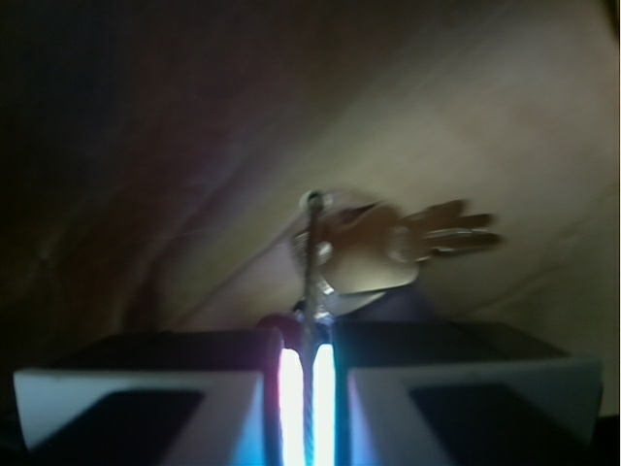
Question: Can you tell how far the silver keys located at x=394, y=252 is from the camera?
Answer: About 4 in

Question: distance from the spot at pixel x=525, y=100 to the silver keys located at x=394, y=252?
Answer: About 2 in

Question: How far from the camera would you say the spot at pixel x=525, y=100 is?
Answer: About 3 in

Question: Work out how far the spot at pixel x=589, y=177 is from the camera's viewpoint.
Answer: About 3 in

